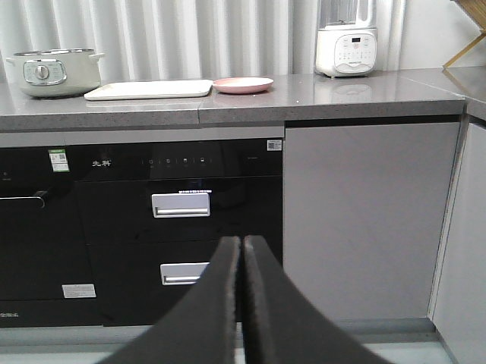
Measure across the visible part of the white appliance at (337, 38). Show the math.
Actual span ≈ 20.9 cm
Edge pixels: (317, 38), (376, 38)
Span in pixels = 376 − 317 = 59 px
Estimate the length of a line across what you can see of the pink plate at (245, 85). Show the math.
Actual span ≈ 17.4 cm
Edge pixels: (213, 85), (270, 85)
Span in pixels = 270 − 213 = 57 px
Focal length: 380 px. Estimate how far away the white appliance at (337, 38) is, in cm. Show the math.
Depth = focal length × actual span ÷ span in pixels = 380 × 20.9 ÷ 59 = 134.6 cm
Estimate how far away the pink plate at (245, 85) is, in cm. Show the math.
Depth = focal length × actual span ÷ span in pixels = 380 × 17.4 ÷ 57 = 116.0 cm
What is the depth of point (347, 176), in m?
1.045
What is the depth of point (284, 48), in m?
1.530
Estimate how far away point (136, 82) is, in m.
1.418
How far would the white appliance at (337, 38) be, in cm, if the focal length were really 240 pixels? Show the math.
Depth = focal length × actual span ÷ span in pixels = 240 × 20.9 ÷ 59 = 85.0 cm
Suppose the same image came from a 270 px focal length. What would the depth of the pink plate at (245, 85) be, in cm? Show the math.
Depth = focal length × actual span ÷ span in pixels = 270 × 17.4 ÷ 57 = 82.4 cm
